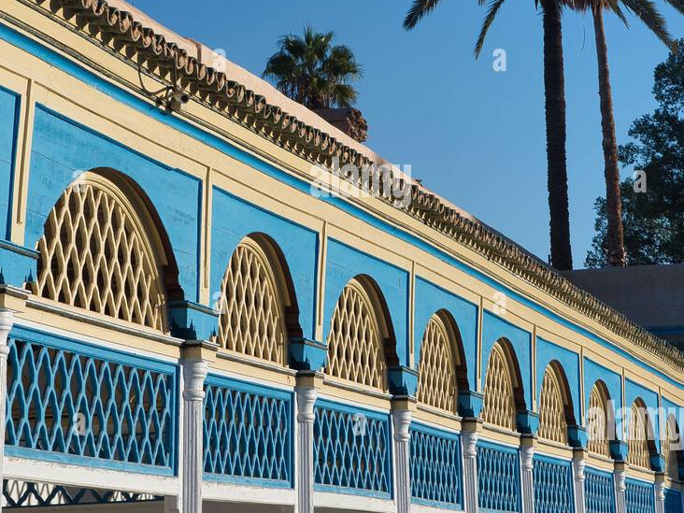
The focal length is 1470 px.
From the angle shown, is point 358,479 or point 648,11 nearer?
point 358,479

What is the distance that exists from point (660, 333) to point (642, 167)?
16.1 meters

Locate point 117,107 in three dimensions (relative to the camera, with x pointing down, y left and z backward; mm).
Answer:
(-961, 1453, -9517)

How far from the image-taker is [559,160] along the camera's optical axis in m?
29.0

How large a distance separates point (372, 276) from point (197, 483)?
12.2 ft

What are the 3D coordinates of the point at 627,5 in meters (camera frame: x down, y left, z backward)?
(-5.02, -5.71, -29.25)

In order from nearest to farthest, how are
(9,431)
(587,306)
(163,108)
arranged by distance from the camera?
(9,431) < (163,108) < (587,306)

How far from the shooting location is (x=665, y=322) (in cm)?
3314

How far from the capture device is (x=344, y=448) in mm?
12561

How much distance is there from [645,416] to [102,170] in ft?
45.9

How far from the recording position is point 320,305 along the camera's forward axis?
12272mm

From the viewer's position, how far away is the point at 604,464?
19409mm

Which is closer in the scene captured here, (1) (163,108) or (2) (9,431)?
(2) (9,431)

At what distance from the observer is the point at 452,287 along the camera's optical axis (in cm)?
1529

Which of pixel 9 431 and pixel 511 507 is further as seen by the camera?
pixel 511 507

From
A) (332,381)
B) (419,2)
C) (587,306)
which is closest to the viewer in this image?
(332,381)

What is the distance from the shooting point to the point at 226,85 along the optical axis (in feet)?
34.7

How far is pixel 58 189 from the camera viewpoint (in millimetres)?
8875

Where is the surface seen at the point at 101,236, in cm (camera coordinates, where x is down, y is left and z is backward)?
(-13, 156, -954)

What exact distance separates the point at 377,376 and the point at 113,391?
14.9 feet

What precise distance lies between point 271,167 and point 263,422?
1980 mm

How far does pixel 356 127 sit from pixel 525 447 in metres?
7.10

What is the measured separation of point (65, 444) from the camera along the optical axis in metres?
8.88
